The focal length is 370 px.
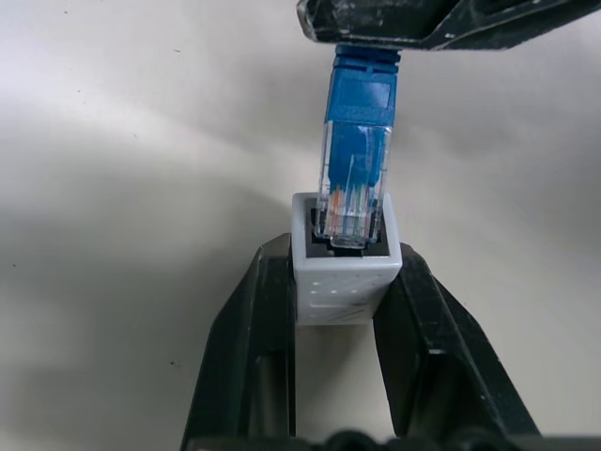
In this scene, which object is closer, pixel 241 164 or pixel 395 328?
pixel 395 328

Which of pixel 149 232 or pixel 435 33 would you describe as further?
pixel 149 232

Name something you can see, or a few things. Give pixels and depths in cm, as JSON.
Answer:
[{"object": "small white coupler", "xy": [346, 277], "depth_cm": 7.5}]

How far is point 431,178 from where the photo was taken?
12.1cm

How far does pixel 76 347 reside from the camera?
9.1cm

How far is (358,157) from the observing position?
7.0 cm

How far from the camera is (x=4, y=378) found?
8.6 centimetres

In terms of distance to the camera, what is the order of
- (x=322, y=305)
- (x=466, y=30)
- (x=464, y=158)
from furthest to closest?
(x=464, y=158)
(x=322, y=305)
(x=466, y=30)

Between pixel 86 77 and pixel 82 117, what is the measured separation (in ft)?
0.051

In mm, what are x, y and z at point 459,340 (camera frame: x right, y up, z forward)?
(27, -20, 63)

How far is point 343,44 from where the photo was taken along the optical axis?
6.3 centimetres

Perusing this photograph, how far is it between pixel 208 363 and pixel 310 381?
0.132 feet

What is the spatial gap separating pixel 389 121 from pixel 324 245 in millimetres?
27

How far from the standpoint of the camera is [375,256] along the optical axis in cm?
7.5

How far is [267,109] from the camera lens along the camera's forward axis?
4.83 inches

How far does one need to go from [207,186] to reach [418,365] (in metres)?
0.076

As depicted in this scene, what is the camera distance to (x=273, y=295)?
0.070 m

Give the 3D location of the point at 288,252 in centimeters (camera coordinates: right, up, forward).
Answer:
(-0.3, -0.6, 8.2)
